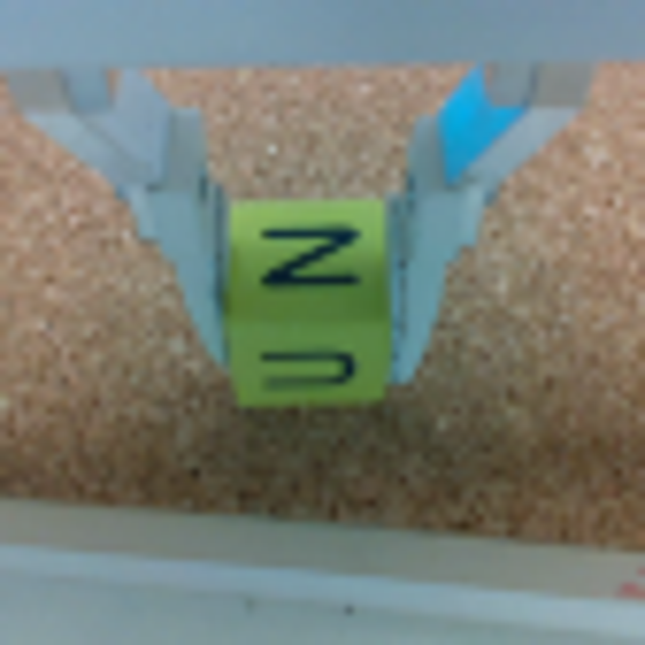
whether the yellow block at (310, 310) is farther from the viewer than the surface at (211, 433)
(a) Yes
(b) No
b
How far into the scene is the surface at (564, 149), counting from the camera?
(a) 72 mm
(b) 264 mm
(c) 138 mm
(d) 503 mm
b
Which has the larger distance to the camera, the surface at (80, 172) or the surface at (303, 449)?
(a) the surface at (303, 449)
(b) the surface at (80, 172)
b
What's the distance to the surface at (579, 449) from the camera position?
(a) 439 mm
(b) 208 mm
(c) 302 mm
b
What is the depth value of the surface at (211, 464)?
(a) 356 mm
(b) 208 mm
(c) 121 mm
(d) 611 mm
b
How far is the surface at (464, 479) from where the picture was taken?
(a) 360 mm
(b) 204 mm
b
